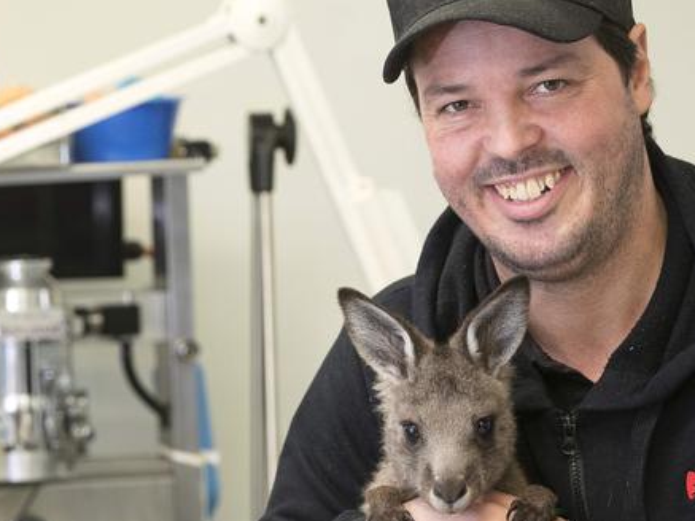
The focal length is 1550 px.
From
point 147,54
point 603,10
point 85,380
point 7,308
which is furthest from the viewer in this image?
point 85,380

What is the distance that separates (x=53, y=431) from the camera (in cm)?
314

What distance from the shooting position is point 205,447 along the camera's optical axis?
11.0 feet

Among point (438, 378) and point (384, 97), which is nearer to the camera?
point (438, 378)

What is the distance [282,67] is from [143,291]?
792mm

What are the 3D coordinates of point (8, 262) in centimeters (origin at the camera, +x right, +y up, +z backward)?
(-67, 0, -308)

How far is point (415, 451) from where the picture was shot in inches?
65.1

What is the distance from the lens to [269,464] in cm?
284

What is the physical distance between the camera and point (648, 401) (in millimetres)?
1552

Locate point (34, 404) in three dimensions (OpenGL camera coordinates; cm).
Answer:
(-62, -29, -310)

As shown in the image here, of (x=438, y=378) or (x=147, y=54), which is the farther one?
(x=147, y=54)

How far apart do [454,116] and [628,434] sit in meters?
0.39

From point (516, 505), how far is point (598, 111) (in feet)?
1.37

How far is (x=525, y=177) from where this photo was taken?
1620mm

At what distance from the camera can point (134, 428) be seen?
4.14 meters

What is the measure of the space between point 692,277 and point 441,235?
32 centimetres

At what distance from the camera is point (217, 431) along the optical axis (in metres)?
4.23

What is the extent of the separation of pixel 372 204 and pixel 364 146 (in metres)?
1.58

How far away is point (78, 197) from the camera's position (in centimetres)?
348

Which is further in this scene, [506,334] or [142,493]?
[142,493]

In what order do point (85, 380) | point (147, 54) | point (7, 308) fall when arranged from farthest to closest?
point (85, 380) > point (7, 308) > point (147, 54)

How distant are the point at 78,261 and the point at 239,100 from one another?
0.85 meters

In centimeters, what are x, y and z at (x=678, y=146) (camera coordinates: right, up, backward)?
(93, 32, -437)
